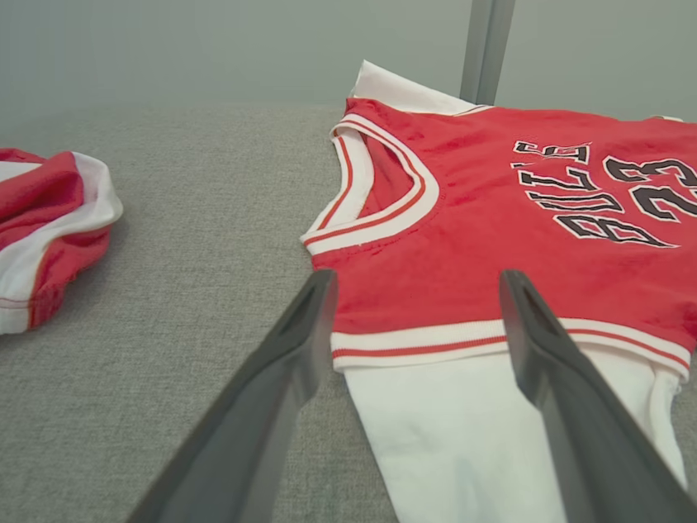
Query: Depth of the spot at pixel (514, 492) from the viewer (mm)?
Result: 133 mm.
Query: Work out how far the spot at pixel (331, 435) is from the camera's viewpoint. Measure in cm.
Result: 16.0 cm.
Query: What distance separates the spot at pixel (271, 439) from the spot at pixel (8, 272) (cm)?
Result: 17.9 cm.
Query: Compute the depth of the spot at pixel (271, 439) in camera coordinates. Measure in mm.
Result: 71 mm.
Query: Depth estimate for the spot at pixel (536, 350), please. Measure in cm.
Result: 7.4 cm.
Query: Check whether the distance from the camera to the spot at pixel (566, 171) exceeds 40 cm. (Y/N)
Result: N.
